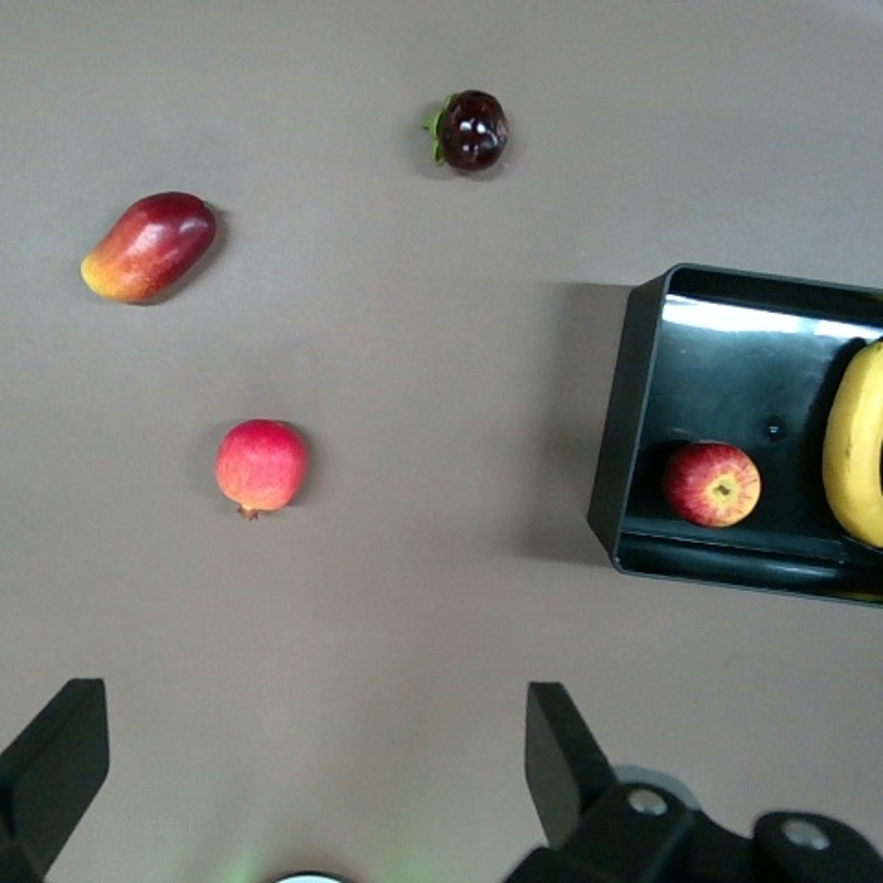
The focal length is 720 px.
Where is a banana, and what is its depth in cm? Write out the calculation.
Position in the image: (860, 414)
Opposite edges: (854, 355), (879, 547)
Span in the image = sqrt((879 - 854)^2 + (547 - 355)^2) = 194 px
Actual span: about 17.0 cm
Depth = focal length * actual span / span in the image = 720 * 17.0 / 194 = 63.1 cm
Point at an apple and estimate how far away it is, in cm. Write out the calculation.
Position in the image: (709, 479)
Opposite edges: (663, 484), (760, 484)
Span in the image = 760 - 663 = 97 px
Actual span: about 7.6 cm
Depth = focal length * actual span / span in the image = 720 * 7.6 / 97 = 56.4 cm
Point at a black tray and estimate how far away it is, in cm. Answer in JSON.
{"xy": [733, 357], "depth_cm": 63.3}
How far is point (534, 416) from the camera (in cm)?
64.6
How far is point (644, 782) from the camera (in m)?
0.111
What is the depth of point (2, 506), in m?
0.673
